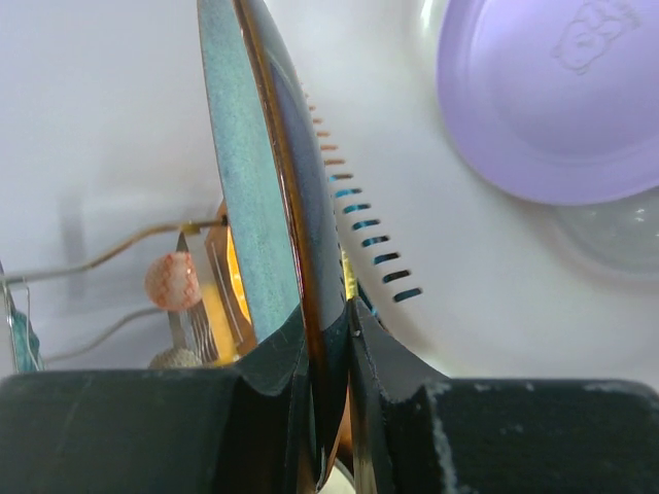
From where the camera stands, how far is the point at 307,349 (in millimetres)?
95

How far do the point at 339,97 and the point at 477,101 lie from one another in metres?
0.102

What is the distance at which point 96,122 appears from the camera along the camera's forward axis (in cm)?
51.2

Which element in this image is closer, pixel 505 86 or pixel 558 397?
pixel 558 397

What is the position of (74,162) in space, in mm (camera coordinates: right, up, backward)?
(-367, 128, -558)

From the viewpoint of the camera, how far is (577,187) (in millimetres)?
262

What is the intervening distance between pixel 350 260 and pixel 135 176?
1.759 feet

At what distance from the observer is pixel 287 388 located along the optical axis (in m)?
0.068

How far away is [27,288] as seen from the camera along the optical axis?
1.954 ft

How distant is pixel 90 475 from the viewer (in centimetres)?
2.9

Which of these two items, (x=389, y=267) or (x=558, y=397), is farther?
(x=389, y=267)

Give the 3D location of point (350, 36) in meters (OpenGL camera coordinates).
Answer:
(0.010, 0.167, -0.309)

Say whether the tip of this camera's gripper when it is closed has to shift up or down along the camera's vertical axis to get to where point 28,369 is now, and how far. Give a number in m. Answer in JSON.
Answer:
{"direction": "down", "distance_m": 0.141}

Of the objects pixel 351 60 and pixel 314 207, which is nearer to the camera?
pixel 314 207

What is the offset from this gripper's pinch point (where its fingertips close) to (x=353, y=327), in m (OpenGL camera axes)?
(0.006, -0.003, 0.036)

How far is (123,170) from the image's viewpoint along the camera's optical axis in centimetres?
60.8

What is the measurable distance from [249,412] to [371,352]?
52mm

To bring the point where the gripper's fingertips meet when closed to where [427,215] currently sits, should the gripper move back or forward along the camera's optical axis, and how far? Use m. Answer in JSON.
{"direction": "forward", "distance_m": 0.103}

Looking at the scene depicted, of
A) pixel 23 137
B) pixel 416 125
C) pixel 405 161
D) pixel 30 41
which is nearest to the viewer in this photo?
pixel 405 161

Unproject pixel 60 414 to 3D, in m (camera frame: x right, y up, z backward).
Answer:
(-0.022, -0.013, -0.032)

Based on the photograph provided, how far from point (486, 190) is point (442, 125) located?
0.064 metres

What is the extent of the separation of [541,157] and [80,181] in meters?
0.614

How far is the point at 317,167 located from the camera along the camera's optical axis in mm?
107

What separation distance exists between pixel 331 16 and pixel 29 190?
20.61 inches

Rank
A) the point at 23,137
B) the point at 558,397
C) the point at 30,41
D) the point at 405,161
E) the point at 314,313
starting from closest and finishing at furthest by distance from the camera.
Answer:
the point at 558,397, the point at 314,313, the point at 405,161, the point at 30,41, the point at 23,137

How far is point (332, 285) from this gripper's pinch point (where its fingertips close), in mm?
45

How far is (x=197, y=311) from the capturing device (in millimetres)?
825
